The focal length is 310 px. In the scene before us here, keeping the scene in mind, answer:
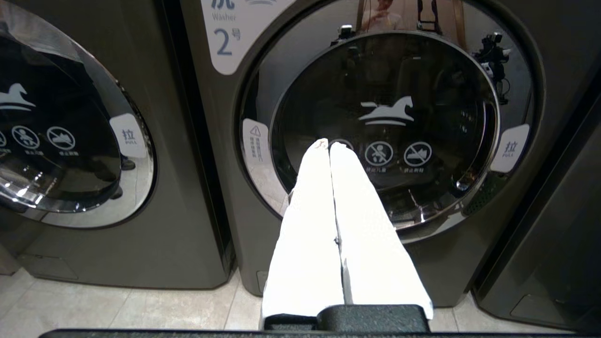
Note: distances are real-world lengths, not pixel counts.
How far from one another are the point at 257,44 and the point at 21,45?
1.351 ft

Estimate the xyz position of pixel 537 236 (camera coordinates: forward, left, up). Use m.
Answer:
(0.696, -0.537, -0.148)

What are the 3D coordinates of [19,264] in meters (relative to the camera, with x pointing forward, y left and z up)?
(1.008, 0.929, -0.307)

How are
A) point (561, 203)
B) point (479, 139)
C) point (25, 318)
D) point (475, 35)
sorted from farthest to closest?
point (25, 318) > point (561, 203) > point (479, 139) > point (475, 35)

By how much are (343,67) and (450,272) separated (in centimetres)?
62.0

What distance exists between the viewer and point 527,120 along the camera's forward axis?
0.529m

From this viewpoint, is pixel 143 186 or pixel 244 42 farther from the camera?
pixel 143 186

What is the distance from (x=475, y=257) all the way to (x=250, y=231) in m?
0.565

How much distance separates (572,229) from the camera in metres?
0.654

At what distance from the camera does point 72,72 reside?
54.6 cm

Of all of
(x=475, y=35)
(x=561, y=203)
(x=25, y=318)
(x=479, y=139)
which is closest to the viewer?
(x=475, y=35)

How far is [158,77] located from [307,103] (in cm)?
27.4

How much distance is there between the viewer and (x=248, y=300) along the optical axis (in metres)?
0.959

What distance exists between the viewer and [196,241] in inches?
32.53

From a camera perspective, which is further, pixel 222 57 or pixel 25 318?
pixel 25 318

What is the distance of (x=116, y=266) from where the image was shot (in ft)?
2.989

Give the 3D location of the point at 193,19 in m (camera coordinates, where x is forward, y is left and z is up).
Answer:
(0.475, 0.167, 0.234)

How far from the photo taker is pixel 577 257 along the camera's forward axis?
696 mm

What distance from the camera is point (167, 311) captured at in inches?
36.64

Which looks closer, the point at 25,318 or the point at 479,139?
the point at 479,139

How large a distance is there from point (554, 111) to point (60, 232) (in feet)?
3.808

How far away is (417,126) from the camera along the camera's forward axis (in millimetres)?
557

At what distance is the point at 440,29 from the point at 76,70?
2.000ft
